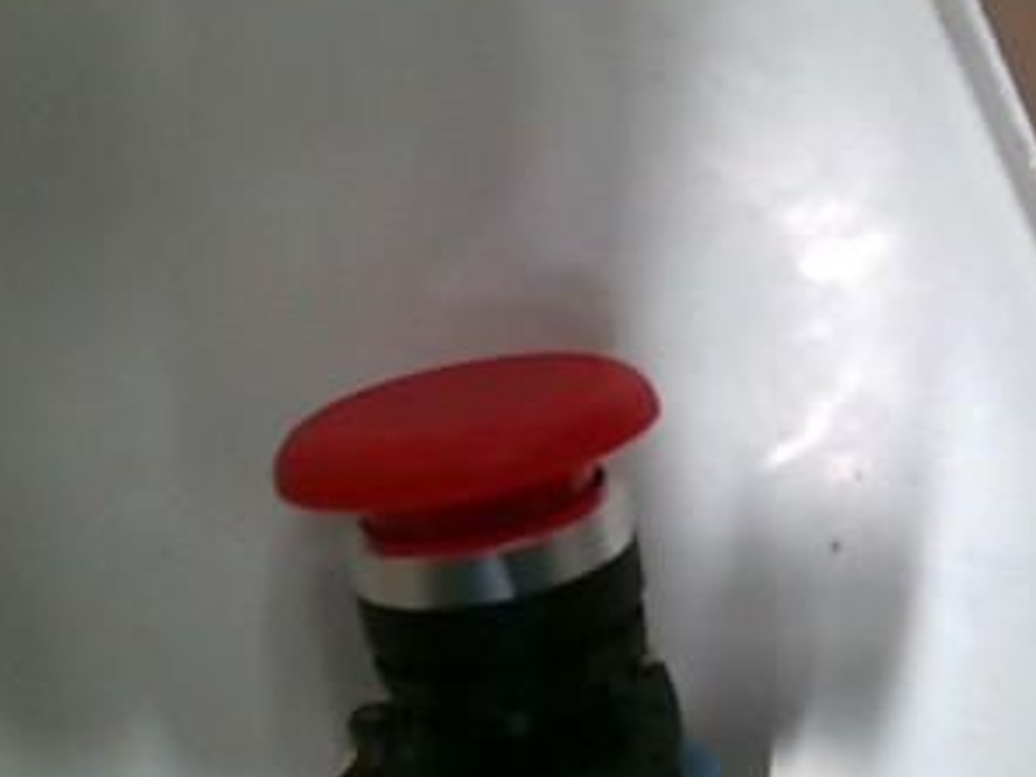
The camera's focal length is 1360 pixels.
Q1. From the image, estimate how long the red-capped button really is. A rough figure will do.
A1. 38 mm

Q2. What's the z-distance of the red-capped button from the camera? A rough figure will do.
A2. 134 mm

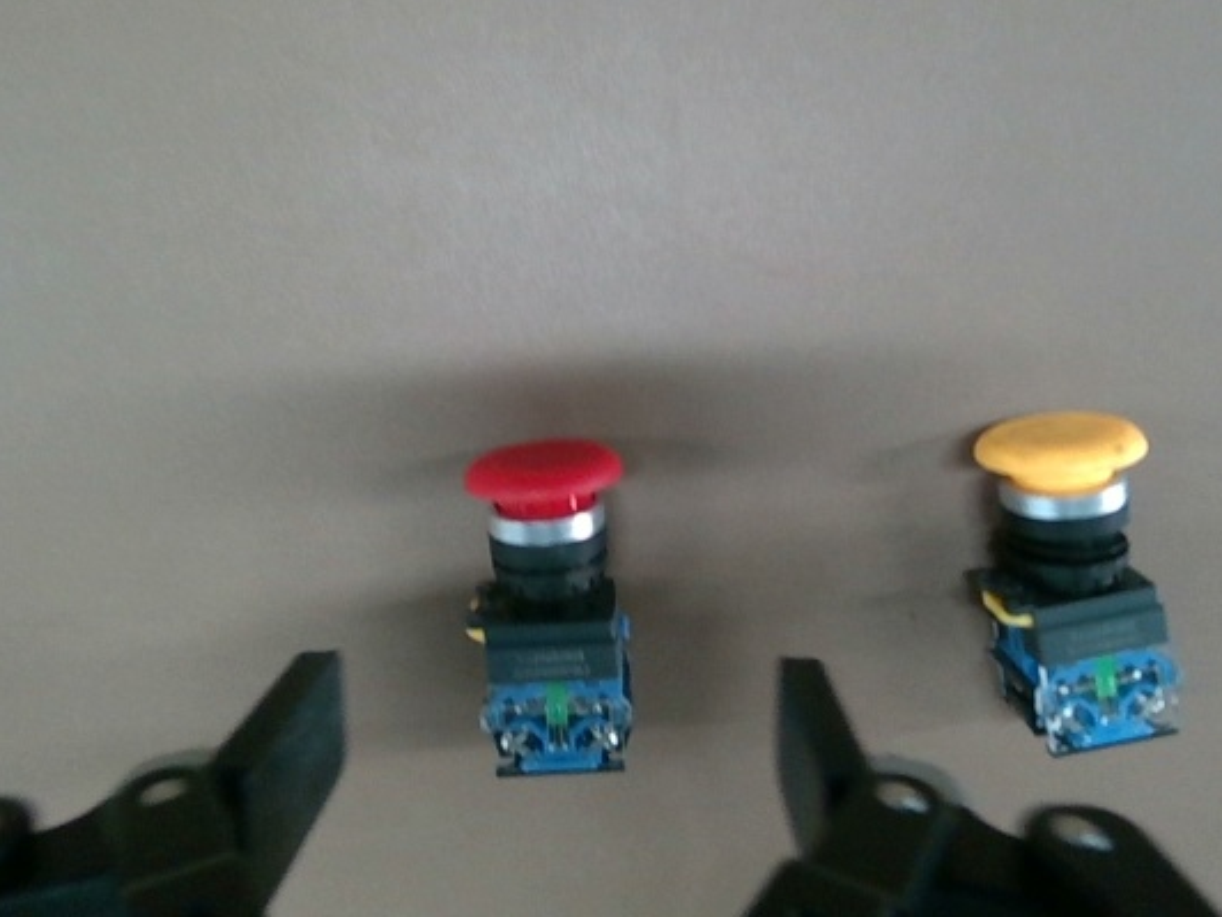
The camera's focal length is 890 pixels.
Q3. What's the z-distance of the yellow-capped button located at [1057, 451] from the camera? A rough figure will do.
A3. 213 mm

